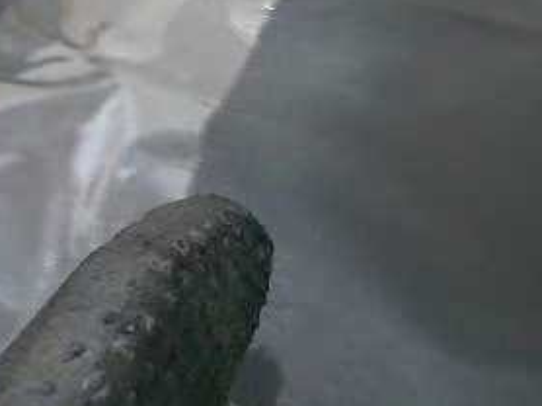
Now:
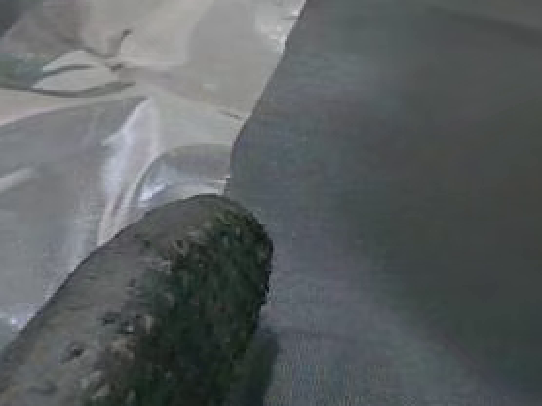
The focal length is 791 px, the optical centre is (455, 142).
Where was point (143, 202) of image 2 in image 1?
[120, 184]
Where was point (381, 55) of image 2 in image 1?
[352, 47]
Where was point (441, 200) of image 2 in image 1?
[405, 183]
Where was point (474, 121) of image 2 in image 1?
[440, 109]
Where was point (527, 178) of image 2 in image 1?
[489, 162]
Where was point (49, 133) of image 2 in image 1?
[30, 122]
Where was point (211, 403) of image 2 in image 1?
on the gripper
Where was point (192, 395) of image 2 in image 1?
on the gripper
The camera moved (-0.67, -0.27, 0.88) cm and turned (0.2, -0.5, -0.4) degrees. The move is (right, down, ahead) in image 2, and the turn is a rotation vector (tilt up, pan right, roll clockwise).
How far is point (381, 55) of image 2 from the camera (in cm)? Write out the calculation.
Match in image 1: (352, 47)
Lens distortion: small
Without the rotation = (352, 47) rotated by (-0.2, 0.5, 0.4) degrees = (360, 49)
Shift in x = 360 − 381 = -21 px
Pixels from centre = 360 − 455 = -95 px
Depth = (focal length × move right − pixels from centre × move ahead) / shift = (791 × (-0.67) − (-95) × 0.88) / (-21) = (-529.97 − (-83.6)) / (-21) = -446.37 / (-21) = 21.3 cm
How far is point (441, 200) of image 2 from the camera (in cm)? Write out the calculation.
Match in image 1: (405, 183)
Lens distortion: small
Without the rotation = (405, 183) rotated by (-0.2, 0.5, 0.4) degrees = (412, 185)
Shift in x = 412 − 441 = -29 px
Pixels from centre = 412 − 455 = -43 px
Depth = (focal length × move right − pixels from centre × move ahead) / shift = (791 × (-0.67) − (-43) × 0.88) / (-29) = (-529.97 − (-37.84)) / (-29) = -492.13 / (-29) = 17.0 cm
